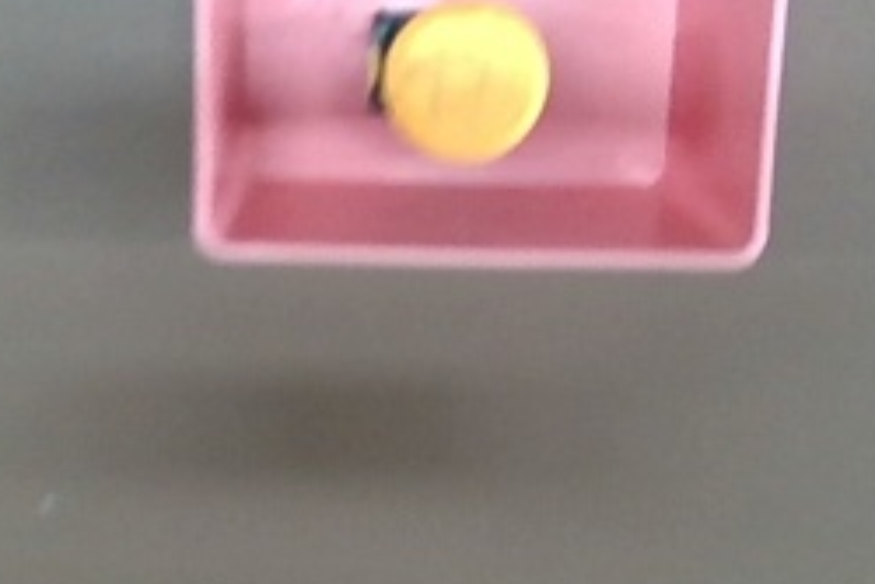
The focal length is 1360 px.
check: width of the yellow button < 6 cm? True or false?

True

